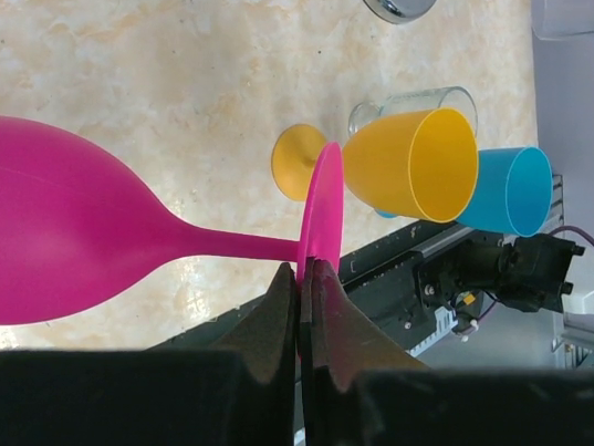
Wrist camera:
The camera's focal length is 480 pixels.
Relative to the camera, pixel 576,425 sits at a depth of 31 mm.
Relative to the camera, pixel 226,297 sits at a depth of 434 mm.
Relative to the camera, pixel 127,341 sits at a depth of 383 mm.
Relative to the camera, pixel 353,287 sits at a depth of 535 mm.
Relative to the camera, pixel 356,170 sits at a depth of 363 mm.
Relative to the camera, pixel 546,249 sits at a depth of 534 mm.
